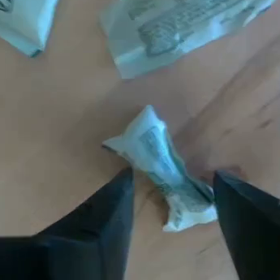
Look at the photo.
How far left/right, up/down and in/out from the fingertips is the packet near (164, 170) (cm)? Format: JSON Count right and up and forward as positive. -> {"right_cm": -0.6, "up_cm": 0.8, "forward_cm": -0.7}
